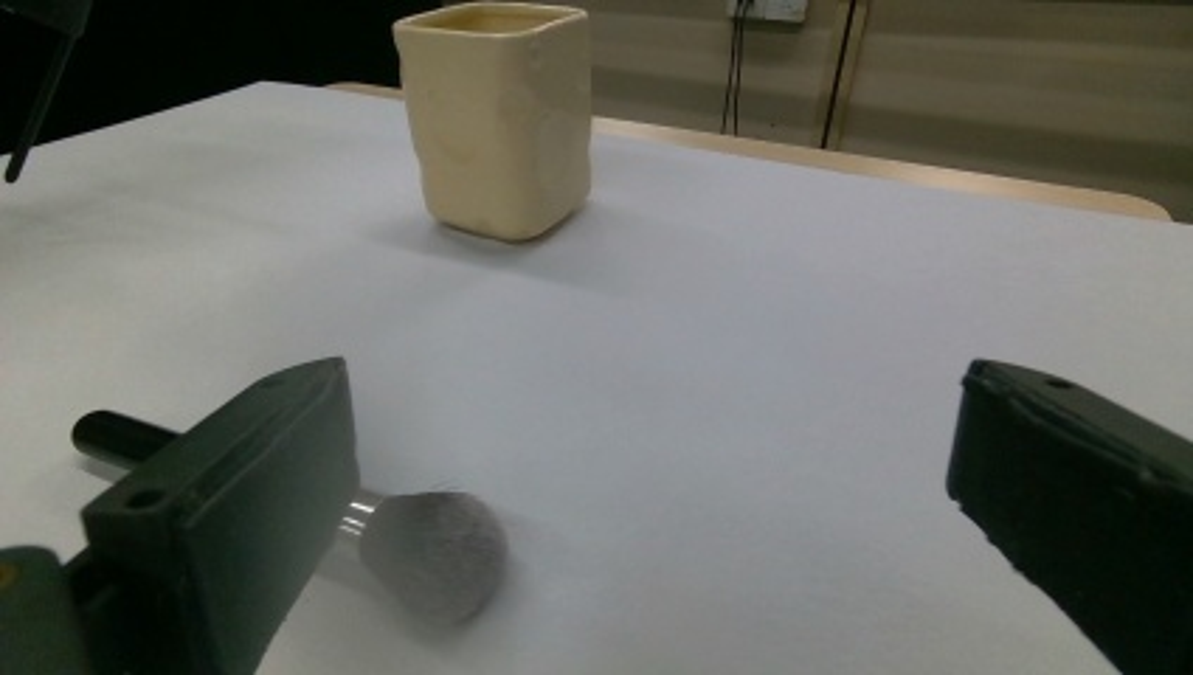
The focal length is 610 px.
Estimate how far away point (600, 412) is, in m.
0.234
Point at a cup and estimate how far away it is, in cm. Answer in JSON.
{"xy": [493, 119], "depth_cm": 29.4}
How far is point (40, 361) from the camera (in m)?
0.264
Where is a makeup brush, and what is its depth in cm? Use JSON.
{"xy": [423, 549], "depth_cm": 15.6}
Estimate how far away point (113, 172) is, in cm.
44.3
